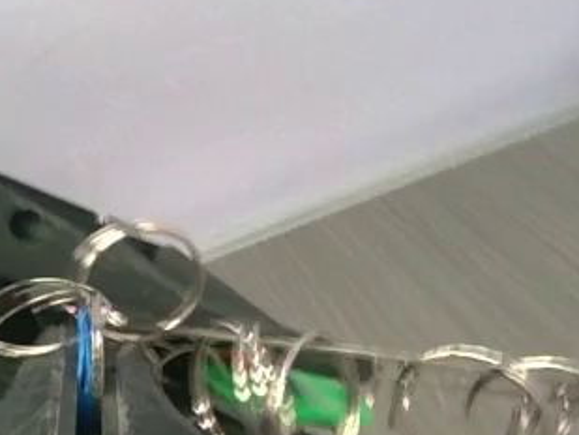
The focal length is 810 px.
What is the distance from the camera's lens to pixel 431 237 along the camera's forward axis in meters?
0.775

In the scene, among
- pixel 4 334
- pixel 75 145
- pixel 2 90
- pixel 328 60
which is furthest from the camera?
pixel 328 60

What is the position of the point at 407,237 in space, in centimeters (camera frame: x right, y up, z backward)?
(10.3, -1.9, -78.1)

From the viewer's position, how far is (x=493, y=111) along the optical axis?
946 millimetres

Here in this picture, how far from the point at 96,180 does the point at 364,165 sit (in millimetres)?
293

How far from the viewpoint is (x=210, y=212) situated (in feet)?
2.825

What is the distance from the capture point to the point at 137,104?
767mm

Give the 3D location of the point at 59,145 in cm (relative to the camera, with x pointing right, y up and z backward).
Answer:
(-21.9, 7.0, -75.3)

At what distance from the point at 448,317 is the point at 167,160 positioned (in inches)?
12.08

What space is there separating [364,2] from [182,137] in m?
0.214

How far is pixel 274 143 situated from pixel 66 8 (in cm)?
25.9

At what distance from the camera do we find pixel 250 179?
0.860 m

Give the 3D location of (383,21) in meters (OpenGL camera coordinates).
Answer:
(0.085, 0.189, -0.834)

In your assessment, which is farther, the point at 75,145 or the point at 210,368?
the point at 75,145

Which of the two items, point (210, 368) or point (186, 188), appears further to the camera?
point (186, 188)

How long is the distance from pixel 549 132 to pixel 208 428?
2.552ft

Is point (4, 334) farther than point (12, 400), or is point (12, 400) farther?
point (4, 334)

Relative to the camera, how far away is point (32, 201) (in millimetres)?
170

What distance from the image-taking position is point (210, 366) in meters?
0.163

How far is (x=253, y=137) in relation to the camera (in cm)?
83.8

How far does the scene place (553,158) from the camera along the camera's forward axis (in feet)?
2.774

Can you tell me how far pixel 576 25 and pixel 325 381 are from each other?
0.847 meters

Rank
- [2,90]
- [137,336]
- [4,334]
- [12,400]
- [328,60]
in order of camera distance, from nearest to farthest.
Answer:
[12,400] < [137,336] < [4,334] < [2,90] < [328,60]
